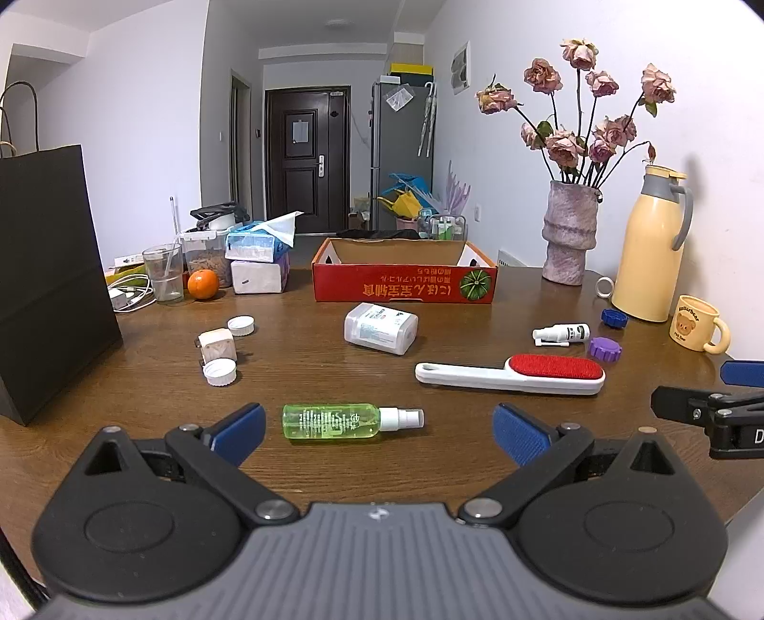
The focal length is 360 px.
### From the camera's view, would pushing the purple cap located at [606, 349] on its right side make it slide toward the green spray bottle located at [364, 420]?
yes

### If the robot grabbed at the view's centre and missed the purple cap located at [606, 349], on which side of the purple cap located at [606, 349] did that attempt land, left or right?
left

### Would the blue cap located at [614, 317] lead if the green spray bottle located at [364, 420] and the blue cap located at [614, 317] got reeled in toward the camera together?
no

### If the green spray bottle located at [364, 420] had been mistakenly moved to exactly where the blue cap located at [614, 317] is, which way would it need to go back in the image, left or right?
left

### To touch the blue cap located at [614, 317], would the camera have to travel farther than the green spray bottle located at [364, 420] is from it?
yes

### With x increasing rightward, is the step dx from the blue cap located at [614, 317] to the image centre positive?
no

